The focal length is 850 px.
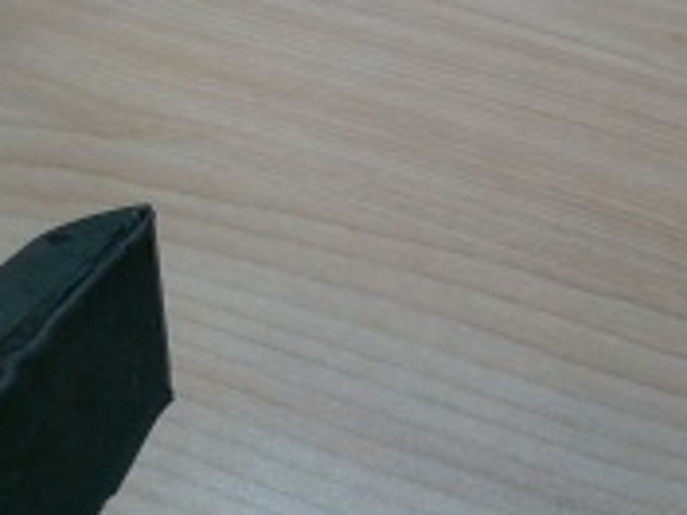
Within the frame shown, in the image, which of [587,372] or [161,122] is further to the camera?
[161,122]

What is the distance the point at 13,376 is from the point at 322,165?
5.93 inches

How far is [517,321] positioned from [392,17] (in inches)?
4.50

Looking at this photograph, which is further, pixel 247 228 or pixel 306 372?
pixel 247 228

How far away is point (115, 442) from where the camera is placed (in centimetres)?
8.8

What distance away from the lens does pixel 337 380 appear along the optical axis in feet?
0.583

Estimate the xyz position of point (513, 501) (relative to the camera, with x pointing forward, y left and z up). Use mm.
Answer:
(158, -32, -45)

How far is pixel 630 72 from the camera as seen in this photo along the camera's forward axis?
0.227 meters

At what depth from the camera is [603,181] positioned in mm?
203

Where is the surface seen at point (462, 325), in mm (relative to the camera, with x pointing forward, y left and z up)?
(182, -26, -14)

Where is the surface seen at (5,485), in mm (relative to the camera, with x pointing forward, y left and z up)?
(70, 25, -17)

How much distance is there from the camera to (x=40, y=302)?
0.256ft

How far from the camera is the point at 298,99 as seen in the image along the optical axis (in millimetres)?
233

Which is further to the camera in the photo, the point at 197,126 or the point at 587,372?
the point at 197,126

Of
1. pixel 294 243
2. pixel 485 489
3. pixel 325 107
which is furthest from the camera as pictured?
pixel 325 107

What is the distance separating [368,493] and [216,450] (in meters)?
0.031

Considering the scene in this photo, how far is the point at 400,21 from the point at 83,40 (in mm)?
94

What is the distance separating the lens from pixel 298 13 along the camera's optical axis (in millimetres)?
259

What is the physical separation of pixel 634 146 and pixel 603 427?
8.0 cm

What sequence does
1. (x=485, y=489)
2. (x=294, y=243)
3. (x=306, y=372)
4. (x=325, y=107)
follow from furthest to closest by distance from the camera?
(x=325, y=107), (x=294, y=243), (x=306, y=372), (x=485, y=489)

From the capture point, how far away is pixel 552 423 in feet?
0.545

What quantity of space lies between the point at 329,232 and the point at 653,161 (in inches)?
3.26

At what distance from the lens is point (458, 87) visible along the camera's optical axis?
230 mm
